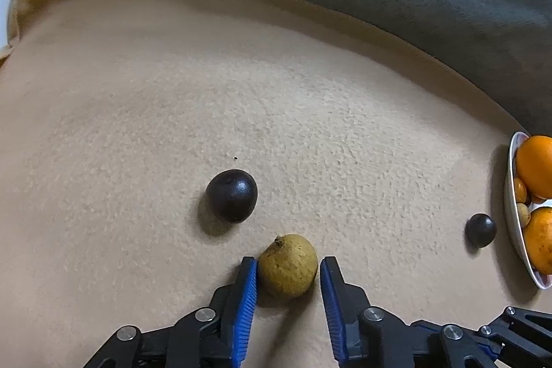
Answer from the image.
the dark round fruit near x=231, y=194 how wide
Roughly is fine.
2 cm
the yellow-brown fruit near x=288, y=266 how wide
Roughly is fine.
3 cm
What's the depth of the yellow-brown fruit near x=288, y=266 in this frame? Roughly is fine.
11 cm
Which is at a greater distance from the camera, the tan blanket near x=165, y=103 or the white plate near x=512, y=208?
the white plate
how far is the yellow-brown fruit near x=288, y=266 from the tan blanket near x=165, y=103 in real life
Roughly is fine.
11 cm
